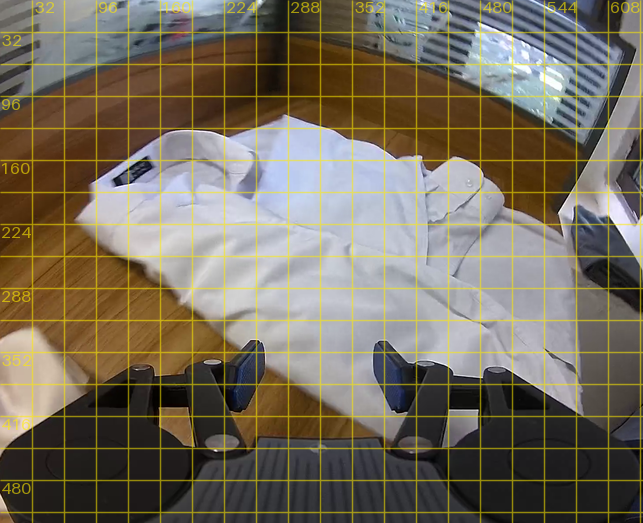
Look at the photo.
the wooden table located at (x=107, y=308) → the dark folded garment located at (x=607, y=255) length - 86.7 cm
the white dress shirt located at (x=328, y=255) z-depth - 23.5 cm
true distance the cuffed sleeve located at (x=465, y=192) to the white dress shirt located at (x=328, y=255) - 22.3 cm
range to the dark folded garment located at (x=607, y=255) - 53.3 cm
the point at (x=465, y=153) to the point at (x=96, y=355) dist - 57.8 cm
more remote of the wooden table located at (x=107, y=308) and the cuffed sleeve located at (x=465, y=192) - the cuffed sleeve
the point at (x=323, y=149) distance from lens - 41.1 cm
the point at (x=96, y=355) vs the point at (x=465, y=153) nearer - the point at (x=96, y=355)
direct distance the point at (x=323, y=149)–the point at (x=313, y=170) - 5.6 cm
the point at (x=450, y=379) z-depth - 9.2 cm
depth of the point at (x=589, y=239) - 59.6 cm
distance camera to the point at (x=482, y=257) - 32.4 cm
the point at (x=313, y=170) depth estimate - 37.3 cm
